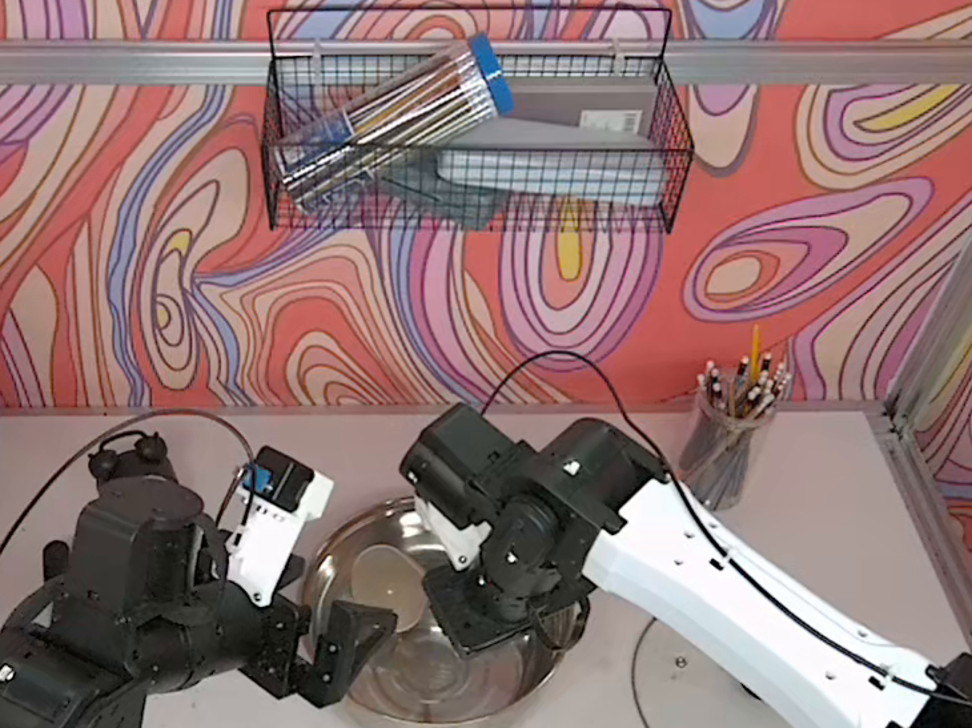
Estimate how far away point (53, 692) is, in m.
0.476
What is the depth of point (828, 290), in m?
1.141
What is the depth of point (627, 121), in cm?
90.2
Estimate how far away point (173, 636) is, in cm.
56.1
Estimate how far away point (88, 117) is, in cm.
97.0
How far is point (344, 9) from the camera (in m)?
0.899
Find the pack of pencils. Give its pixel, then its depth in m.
(428, 107), 0.798 m
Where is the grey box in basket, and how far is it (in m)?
(563, 139), 0.894 m
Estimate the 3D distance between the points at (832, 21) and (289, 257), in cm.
58.6
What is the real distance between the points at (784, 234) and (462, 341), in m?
0.380
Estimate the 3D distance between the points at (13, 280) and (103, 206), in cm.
15.5
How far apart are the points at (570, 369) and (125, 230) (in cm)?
55.2
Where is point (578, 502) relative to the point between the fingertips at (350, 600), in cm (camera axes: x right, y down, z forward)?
13.3, -7.1, -15.7
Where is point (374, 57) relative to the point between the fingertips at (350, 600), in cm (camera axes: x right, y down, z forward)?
1.3, -47.7, 19.4
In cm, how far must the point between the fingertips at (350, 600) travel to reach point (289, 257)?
53.7
